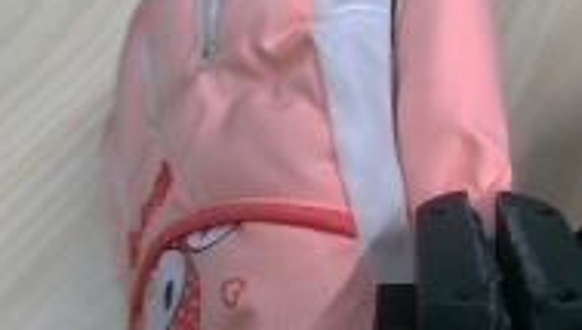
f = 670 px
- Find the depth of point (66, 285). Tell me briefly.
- Roughly 21.2cm from the viewpoint.
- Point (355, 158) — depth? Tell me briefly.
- The camera is 11.9cm from point (355, 158).
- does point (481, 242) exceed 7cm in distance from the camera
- Yes.
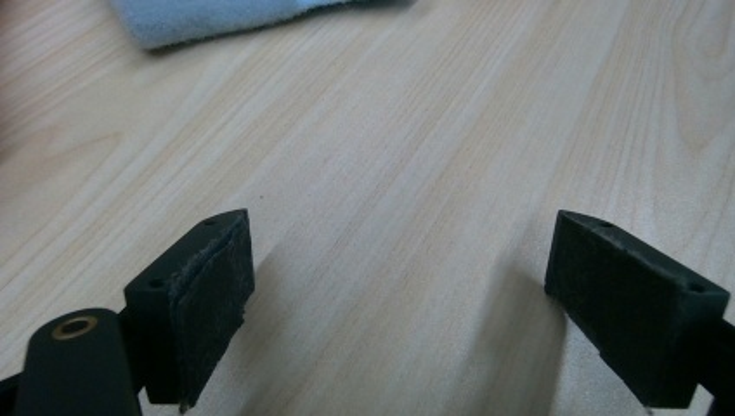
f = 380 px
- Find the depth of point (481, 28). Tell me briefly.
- Roughly 15.3cm from the viewpoint.
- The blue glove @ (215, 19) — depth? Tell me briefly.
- The camera is 14.1cm from the blue glove @ (215, 19).
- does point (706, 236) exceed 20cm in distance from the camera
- No.
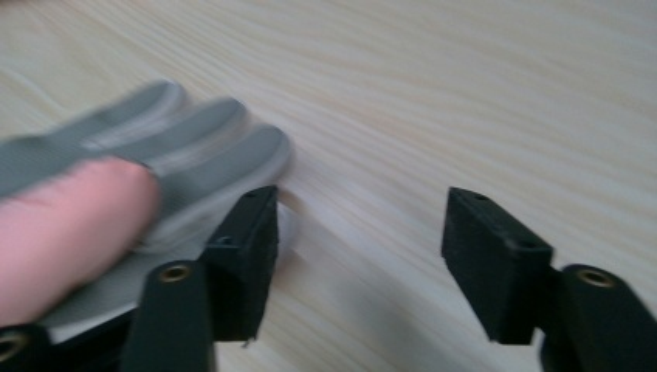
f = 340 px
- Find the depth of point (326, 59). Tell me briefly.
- Roughly 20.9cm from the viewpoint.
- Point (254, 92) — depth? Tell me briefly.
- The camera is 19.7cm from point (254, 92).
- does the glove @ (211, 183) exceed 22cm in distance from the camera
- No.
